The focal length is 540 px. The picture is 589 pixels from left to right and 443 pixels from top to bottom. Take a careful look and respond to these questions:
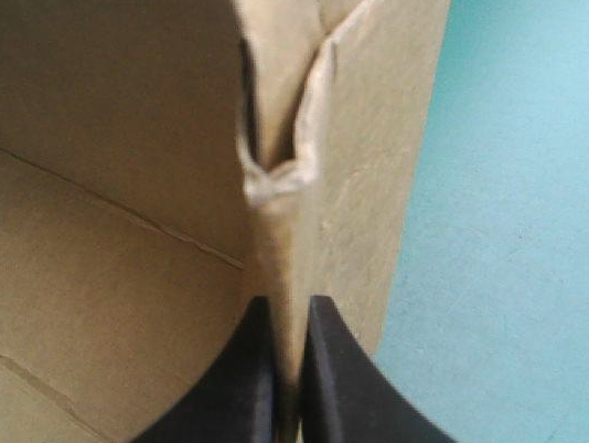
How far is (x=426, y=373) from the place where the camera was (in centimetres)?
27.4

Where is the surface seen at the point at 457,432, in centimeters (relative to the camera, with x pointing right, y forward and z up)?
(7.5, 26.0, -9.7)

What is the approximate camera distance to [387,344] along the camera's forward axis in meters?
0.281

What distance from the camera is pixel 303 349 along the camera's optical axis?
0.328 feet

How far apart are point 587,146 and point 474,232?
10.6 cm

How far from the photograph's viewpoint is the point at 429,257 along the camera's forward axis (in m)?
0.308

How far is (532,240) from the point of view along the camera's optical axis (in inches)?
12.39

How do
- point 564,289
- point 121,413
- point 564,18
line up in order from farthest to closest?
point 564,18
point 564,289
point 121,413

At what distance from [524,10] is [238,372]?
0.428 meters

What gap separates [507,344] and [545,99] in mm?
182

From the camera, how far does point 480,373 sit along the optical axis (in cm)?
27.4

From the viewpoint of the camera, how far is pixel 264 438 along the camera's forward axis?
0.071 m

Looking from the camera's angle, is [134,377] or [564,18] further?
[564,18]

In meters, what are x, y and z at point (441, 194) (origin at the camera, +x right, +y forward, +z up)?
(0.089, 0.330, 0.016)

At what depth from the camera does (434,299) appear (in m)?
0.295

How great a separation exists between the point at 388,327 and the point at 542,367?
2.97 inches

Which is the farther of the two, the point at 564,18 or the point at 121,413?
the point at 564,18

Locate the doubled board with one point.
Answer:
(364, 140)
